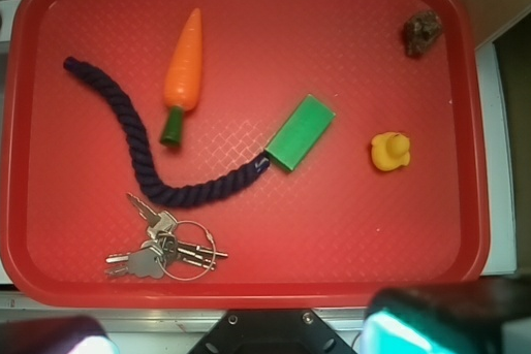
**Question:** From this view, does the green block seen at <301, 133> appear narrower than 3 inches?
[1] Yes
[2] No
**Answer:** 1

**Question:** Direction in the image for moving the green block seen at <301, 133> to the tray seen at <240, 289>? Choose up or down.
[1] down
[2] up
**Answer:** 1

